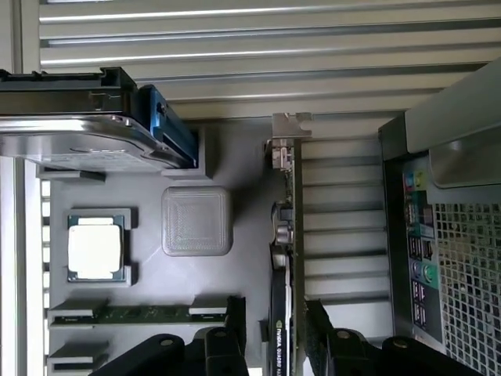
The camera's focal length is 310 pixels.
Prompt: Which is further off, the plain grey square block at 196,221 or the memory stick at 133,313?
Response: memory stick

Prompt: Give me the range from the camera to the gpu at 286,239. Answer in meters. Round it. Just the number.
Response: 0.19

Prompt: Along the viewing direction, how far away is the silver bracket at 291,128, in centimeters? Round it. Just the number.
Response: 15

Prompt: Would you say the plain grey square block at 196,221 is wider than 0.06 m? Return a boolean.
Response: false

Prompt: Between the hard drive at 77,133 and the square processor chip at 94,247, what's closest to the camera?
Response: hard drive

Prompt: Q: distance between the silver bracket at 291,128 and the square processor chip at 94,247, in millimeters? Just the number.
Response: 193

